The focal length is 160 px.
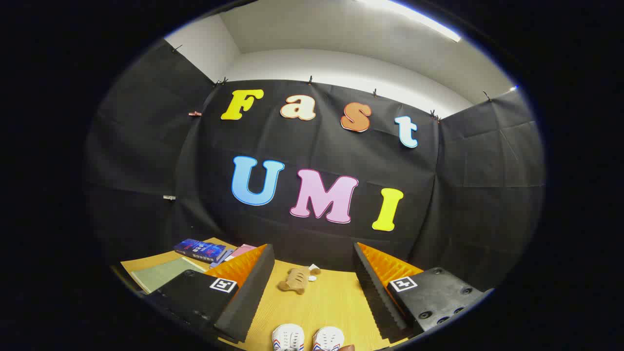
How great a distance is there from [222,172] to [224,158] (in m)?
0.115

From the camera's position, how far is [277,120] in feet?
3.224

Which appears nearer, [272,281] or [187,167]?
[272,281]

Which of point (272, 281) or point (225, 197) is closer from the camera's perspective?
point (272, 281)

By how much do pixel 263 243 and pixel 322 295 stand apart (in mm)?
530

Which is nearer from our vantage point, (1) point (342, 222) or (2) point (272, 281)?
(2) point (272, 281)

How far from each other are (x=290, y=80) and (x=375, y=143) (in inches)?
34.67

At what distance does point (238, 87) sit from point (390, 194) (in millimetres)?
1554

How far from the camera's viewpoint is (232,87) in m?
1.056

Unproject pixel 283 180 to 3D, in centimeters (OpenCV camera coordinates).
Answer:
(-19.6, -1.2, 92.5)

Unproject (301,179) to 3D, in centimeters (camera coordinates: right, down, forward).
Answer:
(-8.8, -1.5, 92.0)

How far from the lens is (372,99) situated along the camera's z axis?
3.128 ft

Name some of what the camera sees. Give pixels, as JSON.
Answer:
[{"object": "light wooden table", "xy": [331, 302]}]

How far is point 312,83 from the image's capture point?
99.5 centimetres

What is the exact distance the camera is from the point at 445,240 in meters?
0.749

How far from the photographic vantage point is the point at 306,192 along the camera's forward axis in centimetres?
90.6

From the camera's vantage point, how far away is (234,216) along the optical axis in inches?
36.38

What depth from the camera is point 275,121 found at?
38.72 inches
